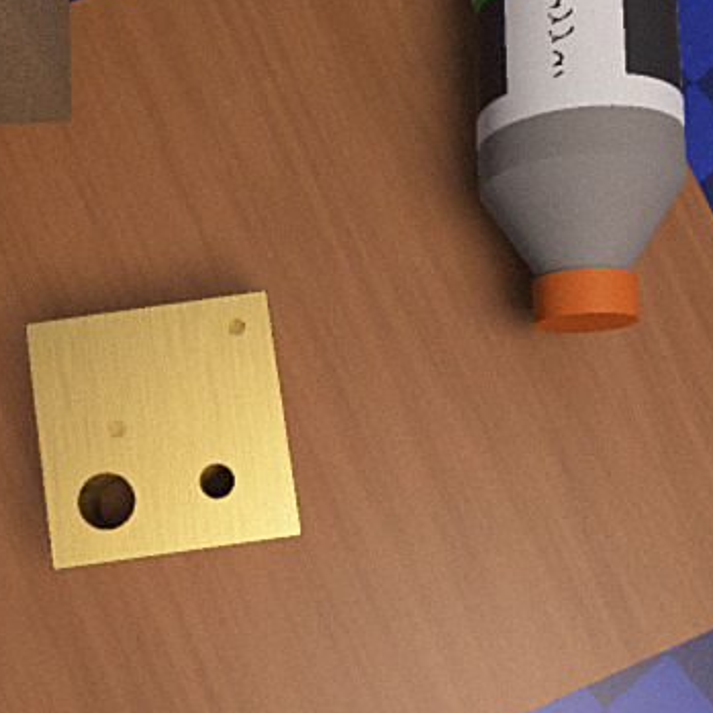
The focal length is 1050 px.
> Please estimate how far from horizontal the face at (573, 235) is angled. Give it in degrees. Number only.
40
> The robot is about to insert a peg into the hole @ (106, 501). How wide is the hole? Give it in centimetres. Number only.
1.6
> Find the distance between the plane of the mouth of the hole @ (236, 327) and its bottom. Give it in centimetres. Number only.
0.6
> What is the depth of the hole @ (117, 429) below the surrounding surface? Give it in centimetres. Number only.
0.4
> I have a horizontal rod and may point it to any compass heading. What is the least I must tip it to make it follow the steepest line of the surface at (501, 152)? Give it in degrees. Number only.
63
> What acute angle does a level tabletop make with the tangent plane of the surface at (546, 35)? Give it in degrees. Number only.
31
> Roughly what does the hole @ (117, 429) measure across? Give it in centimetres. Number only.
0.5
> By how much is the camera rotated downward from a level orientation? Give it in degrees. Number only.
79
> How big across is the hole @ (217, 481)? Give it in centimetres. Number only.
1.0
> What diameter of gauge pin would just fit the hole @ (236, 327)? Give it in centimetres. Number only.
0.5
